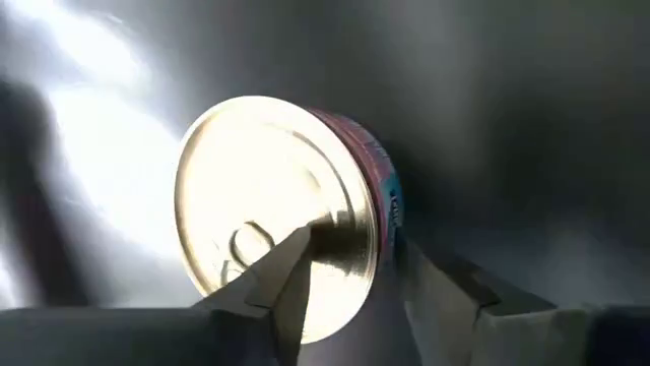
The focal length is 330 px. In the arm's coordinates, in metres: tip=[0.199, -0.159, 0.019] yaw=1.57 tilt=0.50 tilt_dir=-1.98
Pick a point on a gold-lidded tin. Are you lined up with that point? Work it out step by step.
Gold-lidded tin: at (279, 212)
Where the gripper would land: (357, 244)
Offset right in the image: about -0.019 m
Offset up in the image: about 0.013 m
Image right, in the arm's axes = (cos(yaw), sin(yaw)) = (cos(1.57), sin(1.57)) = (0.001, 1.000)
Image up, in the arm's axes = (-sin(yaw), cos(yaw)) = (-1.000, 0.001)
Move = offset right * image right + offset up * image up = -0.019 * (0.001, 1.000) + 0.013 * (-1.000, 0.001) = (-0.013, -0.019) m
Target = tip + move = (0.199, -0.159) + (-0.013, -0.019) = (0.186, -0.178) m
Length of the move = sqrt((-0.013)^2 + (-0.019)^2) = 0.023 m
Lined up (within 0.02 m)? 0.023 >= 0.02, so no
